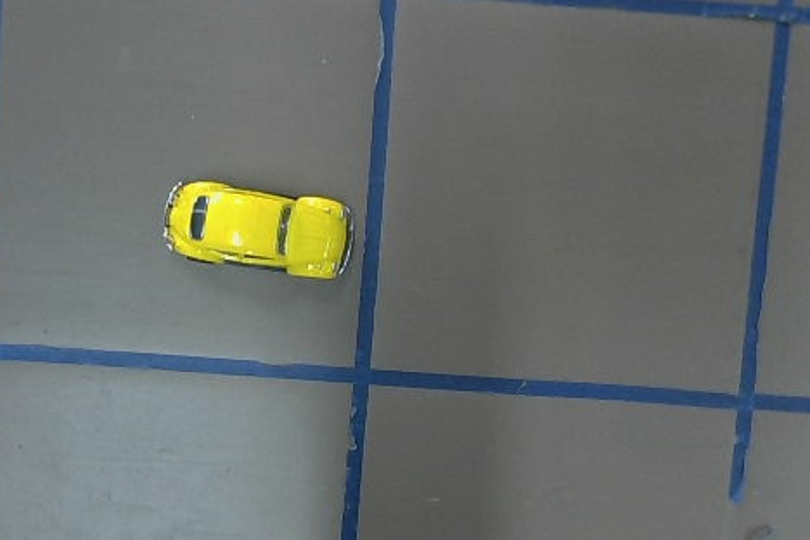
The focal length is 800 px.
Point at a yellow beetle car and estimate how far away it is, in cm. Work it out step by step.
Pixel: (215, 220)
Edge pixels: (164, 215), (352, 242)
Apparent span = √((352 − 164)² + (242 − 215)²) = 190 px
Real span ≈ 11.6 cm
Distance = focal length × real span / apparent span = 800 × 11.6 / 190 = 48.8 cm
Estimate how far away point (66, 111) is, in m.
0.50
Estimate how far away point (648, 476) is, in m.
0.51
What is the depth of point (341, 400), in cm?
50.8
